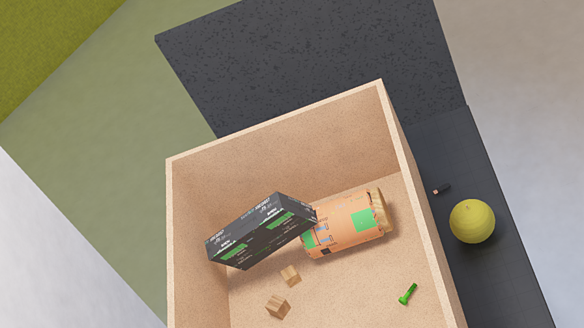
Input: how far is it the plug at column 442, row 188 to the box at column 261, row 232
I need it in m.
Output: about 0.34 meters
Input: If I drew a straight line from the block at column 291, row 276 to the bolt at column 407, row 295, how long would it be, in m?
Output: about 0.21 meters
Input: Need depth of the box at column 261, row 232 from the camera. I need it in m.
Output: about 1.38 meters
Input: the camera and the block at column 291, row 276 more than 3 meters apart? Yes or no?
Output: no
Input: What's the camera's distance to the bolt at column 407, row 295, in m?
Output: about 1.35 meters
